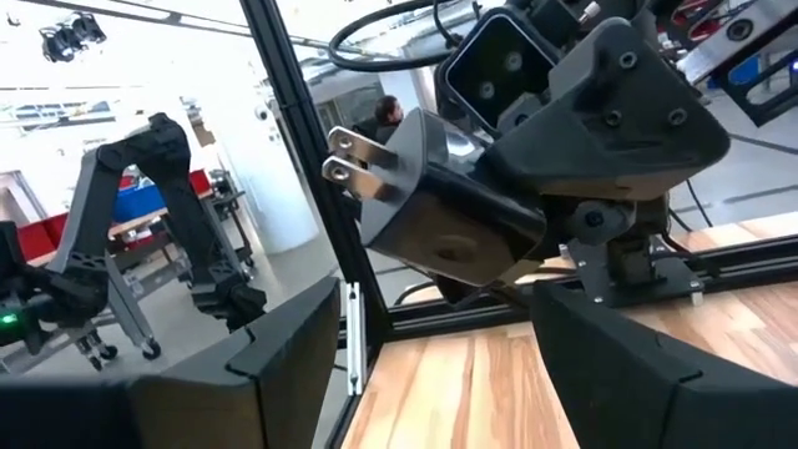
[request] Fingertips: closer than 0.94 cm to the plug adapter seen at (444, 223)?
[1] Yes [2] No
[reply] 2
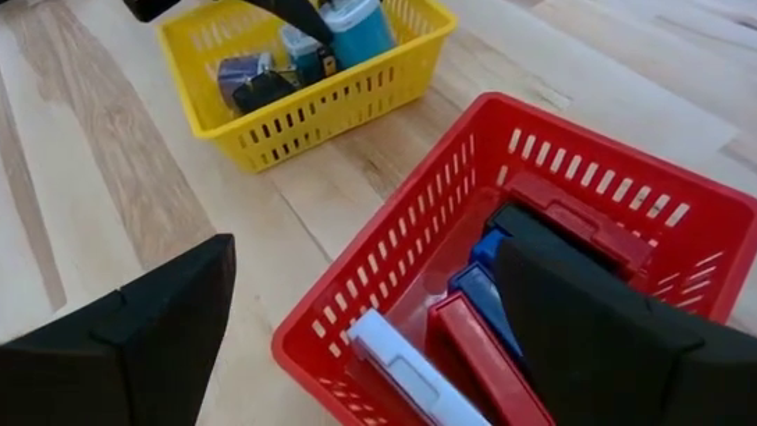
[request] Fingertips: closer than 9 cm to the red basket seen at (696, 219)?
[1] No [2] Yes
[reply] 1
